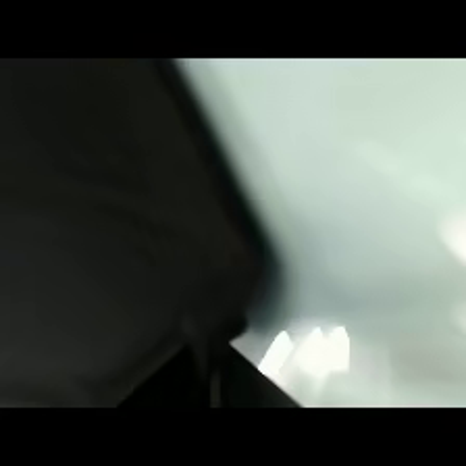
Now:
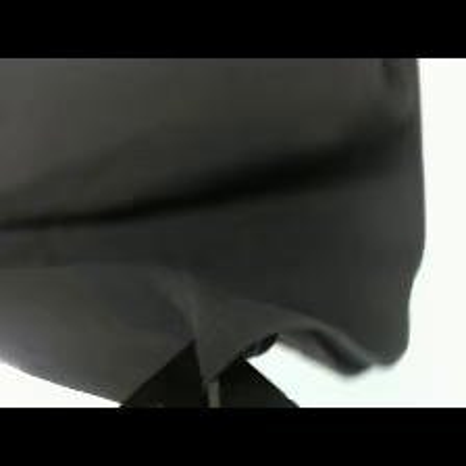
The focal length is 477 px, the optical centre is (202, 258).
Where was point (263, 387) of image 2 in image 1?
on the gripper
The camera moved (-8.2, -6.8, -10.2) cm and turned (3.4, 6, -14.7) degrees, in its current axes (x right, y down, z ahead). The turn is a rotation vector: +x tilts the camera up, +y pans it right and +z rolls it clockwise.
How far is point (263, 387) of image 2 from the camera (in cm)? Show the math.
Match in image 1: it moves with the camera, so can't triangulate
Depth by eye ≈ 14.3 cm
